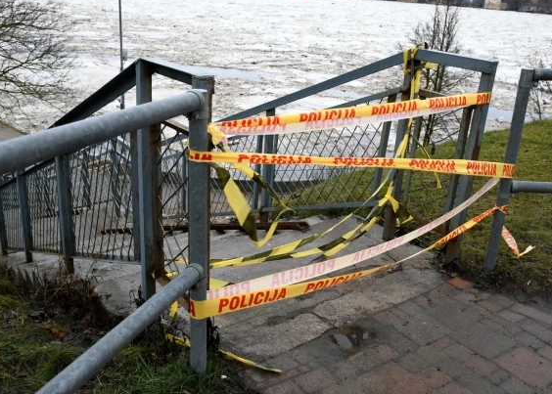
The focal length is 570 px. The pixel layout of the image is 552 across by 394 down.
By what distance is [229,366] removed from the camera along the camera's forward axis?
2815mm

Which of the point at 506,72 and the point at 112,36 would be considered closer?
the point at 506,72

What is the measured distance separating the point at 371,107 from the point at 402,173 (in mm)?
1351

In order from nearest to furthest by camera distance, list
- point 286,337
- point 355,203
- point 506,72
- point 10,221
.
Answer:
1. point 286,337
2. point 355,203
3. point 10,221
4. point 506,72

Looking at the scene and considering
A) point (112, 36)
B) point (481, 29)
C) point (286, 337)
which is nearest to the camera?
point (286, 337)

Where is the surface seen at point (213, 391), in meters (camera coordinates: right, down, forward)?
(-0.28, 0.87, 2.54)

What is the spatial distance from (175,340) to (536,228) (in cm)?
330

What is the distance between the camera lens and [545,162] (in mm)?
7115

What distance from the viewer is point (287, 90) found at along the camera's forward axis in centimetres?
2450

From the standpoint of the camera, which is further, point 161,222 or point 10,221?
point 10,221

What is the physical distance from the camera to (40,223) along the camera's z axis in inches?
245

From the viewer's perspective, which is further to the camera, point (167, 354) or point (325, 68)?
point (325, 68)

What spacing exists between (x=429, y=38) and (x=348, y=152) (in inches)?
452

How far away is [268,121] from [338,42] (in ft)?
142

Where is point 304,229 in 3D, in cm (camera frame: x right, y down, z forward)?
(26, 29, 524)

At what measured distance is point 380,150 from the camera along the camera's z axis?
193 inches

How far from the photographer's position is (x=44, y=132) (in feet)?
4.76

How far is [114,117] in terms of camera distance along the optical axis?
67.2 inches

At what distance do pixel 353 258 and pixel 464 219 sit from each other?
117cm

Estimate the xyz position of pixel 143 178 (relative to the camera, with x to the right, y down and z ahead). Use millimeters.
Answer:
(-626, -88, 2707)

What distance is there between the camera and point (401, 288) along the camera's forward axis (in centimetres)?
382

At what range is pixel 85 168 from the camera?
5456 millimetres

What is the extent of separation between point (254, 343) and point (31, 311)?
66.1 inches
